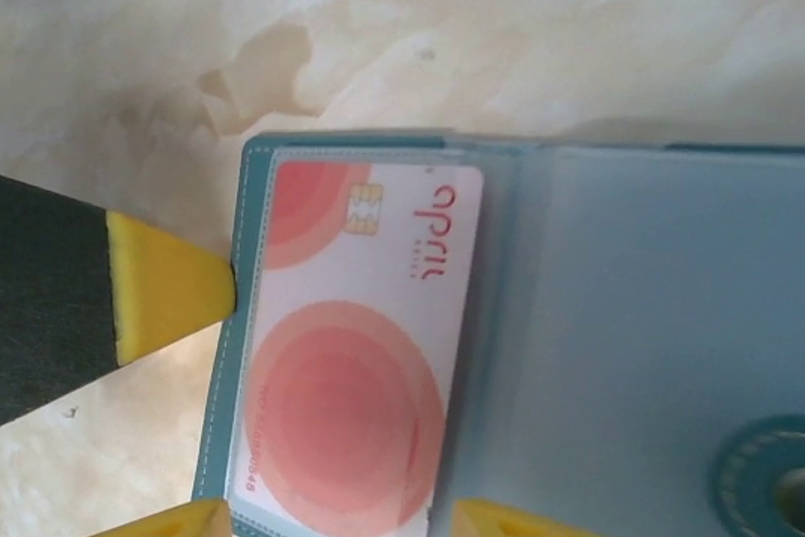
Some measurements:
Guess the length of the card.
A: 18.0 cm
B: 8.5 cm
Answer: B
